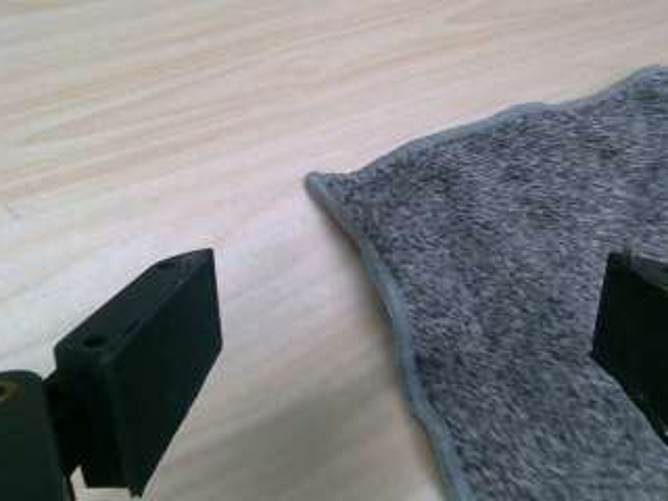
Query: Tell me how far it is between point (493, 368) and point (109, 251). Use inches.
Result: About 5.1 in
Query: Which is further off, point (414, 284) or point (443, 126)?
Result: Point (443, 126)
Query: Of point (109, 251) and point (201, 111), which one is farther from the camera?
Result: Point (201, 111)
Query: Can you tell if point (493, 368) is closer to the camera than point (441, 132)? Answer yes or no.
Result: Yes
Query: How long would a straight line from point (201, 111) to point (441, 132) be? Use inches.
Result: About 3.7 in
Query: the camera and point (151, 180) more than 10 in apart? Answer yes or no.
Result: No
